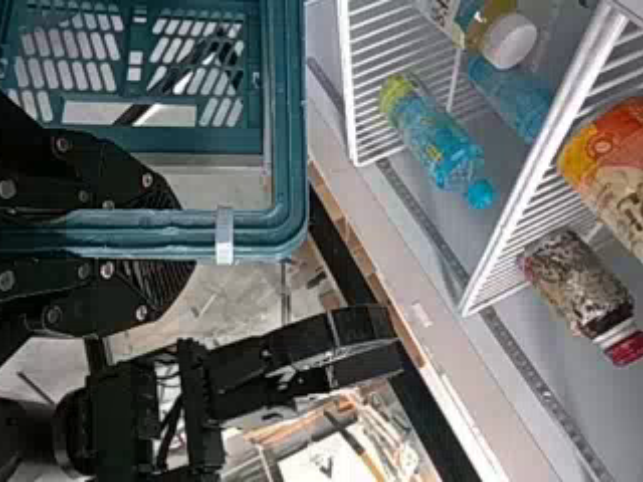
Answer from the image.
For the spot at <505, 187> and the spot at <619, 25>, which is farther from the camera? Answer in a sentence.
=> I'd go with the spot at <505, 187>.
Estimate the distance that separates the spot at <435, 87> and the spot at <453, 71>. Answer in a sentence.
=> It's about 3.3 cm.
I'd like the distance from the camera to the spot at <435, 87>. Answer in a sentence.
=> It's 64.4 cm away.
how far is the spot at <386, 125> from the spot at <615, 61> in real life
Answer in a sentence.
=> That's roughly 45.4 cm.
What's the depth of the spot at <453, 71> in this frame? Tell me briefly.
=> Depth: 63.0 cm.
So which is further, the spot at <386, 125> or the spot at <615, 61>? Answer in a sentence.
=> It would be the spot at <386, 125>.
